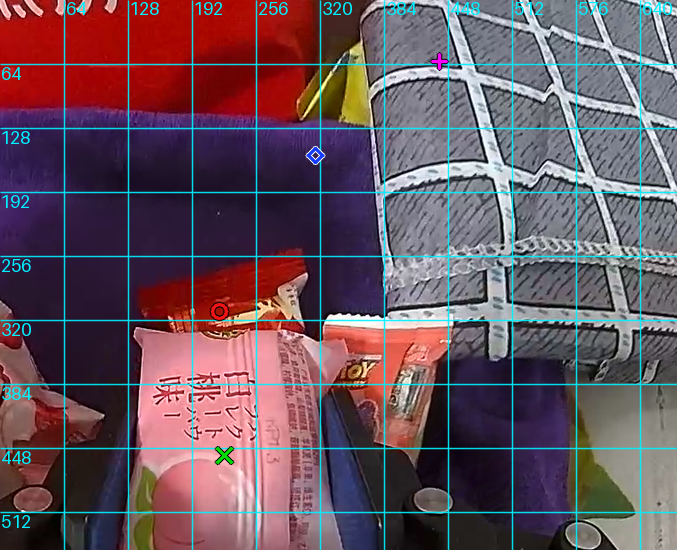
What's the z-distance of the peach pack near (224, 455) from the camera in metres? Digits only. 0.095
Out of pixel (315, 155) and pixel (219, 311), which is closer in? pixel (219, 311)
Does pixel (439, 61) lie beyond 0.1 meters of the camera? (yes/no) yes
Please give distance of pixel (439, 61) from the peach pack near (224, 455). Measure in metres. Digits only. 0.143
